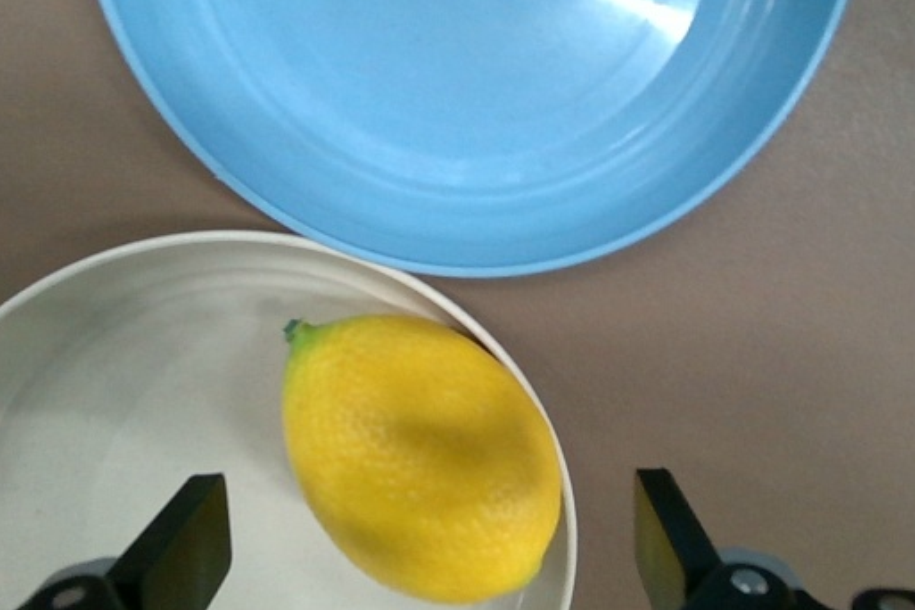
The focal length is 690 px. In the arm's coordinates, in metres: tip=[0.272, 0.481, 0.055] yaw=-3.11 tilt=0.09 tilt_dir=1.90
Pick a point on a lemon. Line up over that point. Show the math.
Lemon: pixel (421, 453)
Going straight down, the gripper lands at: (433, 478)
Error right in the picture: about -0.003 m
Error up in the picture: about 0.005 m
Picture right, in the arm's axes = (cos(yaw), sin(yaw)) = (cos(-3.11), sin(-3.11)) = (-1.000, -0.032)
Picture up, in the arm's axes = (-sin(yaw), cos(yaw)) = (0.032, -1.000)
Move = error right * picture right + error up * picture up = -0.003 * (-1.000, -0.032) + 0.005 * (0.032, -1.000) = (0.003, -0.005) m
New position = tip + move = (0.272, 0.481) + (0.003, -0.005) = (0.275, 0.476) m
Length of the move = sqrt(0.003^2 + (-0.005)^2) = 0.006 m
Already lined up (within 0.02 m)? 0.006 < 0.02, so yes
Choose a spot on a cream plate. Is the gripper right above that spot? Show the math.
Cream plate: pixel (47, 407)
Going straight down, the gripper lands at: (433, 478)
Error right in the picture: about -0.115 m
Error up in the picture: about 0.001 m
Picture right, in the arm's axes = (cos(yaw), sin(yaw)) = (cos(-3.11), sin(-3.11)) = (-1.000, -0.032)
Picture up, in the arm's axes = (-sin(yaw), cos(yaw)) = (0.032, -1.000)
Move = error right * picture right + error up * picture up = -0.115 * (-1.000, -0.032) + 0.001 * (0.032, -1.000) = (0.115, 0.003) m
New position = tip + move = (0.272, 0.481) + (0.115, 0.003) = (0.387, 0.484) m
Length of the move = sqrt(0.115^2 + 0.003^2) = 0.115 m
Lined up (within 0.02 m)? 0.115 >= 0.02, so no
